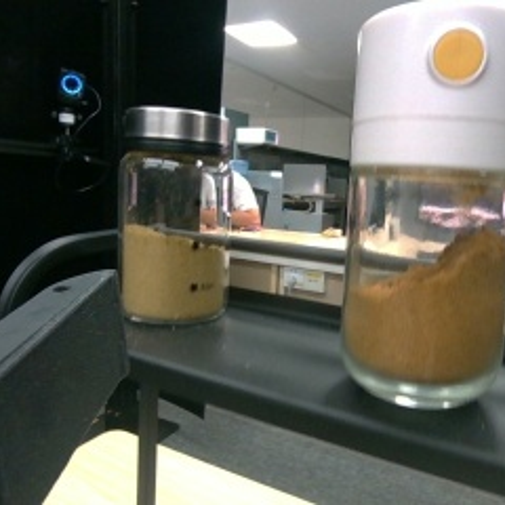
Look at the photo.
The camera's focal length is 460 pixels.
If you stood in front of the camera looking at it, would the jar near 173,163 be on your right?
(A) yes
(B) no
(A) yes
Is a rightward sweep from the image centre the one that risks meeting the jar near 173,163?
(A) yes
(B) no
(B) no
